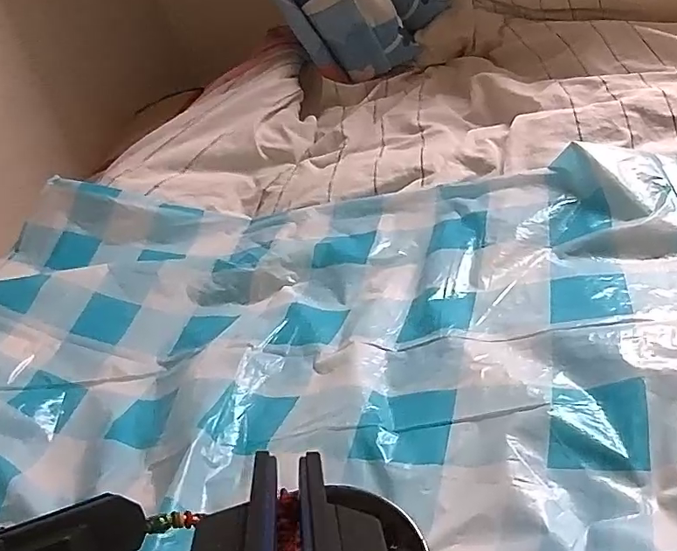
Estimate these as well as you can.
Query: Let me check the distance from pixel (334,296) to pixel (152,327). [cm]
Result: 18.3 centimetres
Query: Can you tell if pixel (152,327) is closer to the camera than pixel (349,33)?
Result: yep
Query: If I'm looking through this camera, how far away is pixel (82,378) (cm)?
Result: 44.2 centimetres
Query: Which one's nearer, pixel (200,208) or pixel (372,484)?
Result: pixel (372,484)
